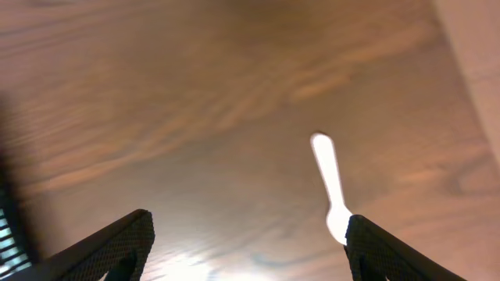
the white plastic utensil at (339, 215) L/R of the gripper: Right
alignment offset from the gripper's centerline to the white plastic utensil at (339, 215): Right by 13.2 centimetres / down by 18.2 centimetres
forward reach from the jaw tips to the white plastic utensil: 21.8 centimetres
